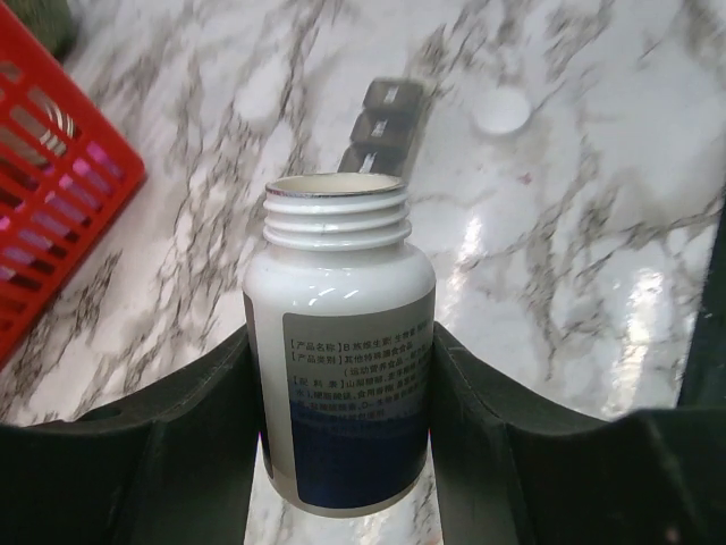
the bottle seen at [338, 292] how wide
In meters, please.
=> 0.045m
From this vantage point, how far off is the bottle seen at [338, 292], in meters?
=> 0.096m
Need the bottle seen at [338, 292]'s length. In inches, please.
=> 3.6in
